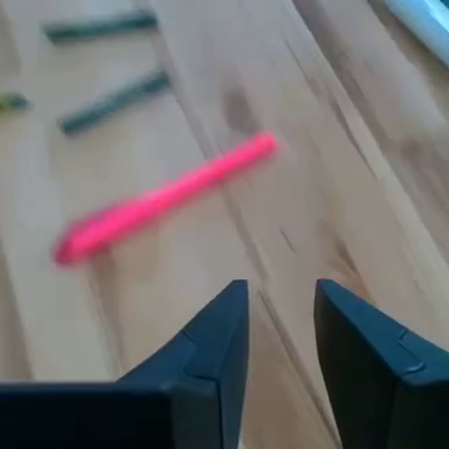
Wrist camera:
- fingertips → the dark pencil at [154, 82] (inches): 7.5
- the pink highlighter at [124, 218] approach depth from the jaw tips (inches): 4.4
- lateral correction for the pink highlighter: left
